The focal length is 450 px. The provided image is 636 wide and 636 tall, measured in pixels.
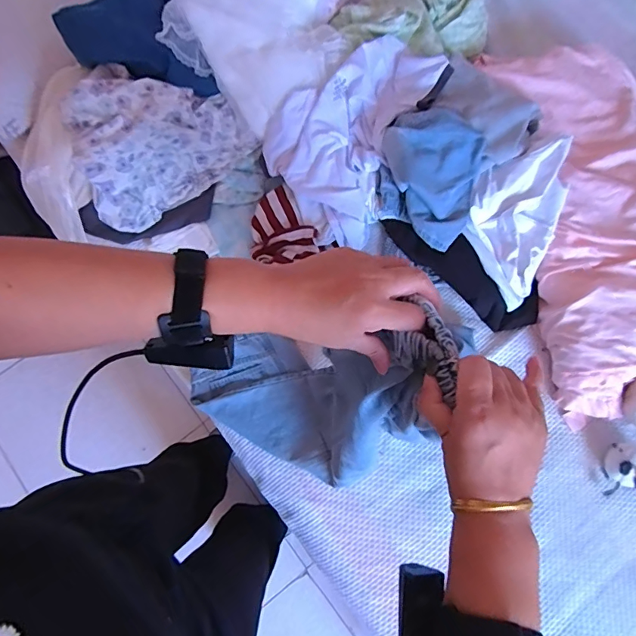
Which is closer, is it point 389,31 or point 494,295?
point 494,295

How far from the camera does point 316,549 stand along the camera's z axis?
858 millimetres

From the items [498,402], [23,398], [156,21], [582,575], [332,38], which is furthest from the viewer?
[23,398]

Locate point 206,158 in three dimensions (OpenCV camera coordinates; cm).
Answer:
(-24.9, -35.4, 103.2)

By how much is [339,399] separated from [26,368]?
126.2 cm

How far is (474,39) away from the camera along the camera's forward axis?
1110 mm

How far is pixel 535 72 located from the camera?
101.9 centimetres

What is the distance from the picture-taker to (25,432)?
1599 mm

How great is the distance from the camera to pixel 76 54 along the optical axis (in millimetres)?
956

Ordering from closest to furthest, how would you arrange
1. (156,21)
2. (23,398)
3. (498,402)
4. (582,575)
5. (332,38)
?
(498,402) → (582,575) → (156,21) → (332,38) → (23,398)

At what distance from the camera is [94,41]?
3.074ft

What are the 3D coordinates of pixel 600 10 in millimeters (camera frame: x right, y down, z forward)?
(757, -821, 1218)

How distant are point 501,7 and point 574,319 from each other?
0.893 m

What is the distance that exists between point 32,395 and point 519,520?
5.636 feet

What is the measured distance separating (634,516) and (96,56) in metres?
1.399

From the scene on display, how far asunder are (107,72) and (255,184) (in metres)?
0.360

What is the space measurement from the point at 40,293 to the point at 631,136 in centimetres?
111.8

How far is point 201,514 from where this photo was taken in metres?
1.013

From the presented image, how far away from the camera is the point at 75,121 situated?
36.00 inches

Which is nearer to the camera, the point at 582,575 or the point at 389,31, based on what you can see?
the point at 582,575

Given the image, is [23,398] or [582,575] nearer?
[582,575]

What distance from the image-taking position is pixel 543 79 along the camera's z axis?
1020 millimetres

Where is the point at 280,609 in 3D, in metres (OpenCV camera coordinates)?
(-0.107, 0.833, 1.269)
